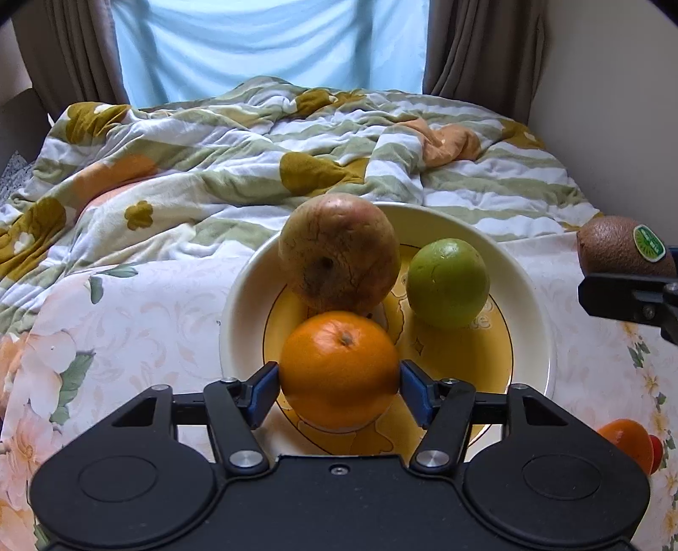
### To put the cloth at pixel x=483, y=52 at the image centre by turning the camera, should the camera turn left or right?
Right.

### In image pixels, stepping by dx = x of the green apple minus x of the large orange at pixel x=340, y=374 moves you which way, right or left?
Right.

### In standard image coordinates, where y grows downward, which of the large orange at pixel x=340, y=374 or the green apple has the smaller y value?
The green apple.

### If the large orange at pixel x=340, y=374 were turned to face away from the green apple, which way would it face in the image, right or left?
Left.

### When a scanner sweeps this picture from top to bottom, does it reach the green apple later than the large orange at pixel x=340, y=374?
No.

